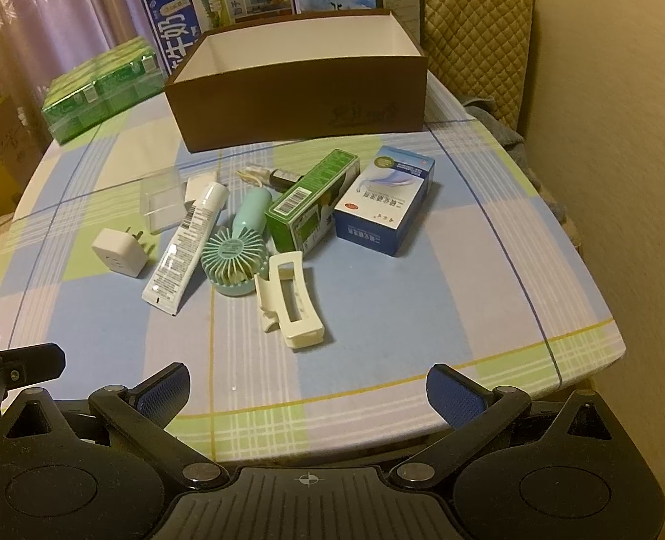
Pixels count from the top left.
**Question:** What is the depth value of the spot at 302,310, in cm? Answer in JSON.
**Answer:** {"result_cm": 30.2}

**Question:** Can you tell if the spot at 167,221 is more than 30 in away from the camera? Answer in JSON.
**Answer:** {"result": false}

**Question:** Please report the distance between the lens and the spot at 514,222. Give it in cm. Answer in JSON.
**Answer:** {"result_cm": 36.8}

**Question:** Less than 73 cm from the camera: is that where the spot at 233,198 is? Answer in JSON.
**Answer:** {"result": true}

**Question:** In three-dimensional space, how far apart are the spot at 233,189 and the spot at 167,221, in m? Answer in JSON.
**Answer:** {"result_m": 0.090}

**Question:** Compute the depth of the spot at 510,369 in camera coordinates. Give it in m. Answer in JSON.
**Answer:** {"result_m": 0.274}

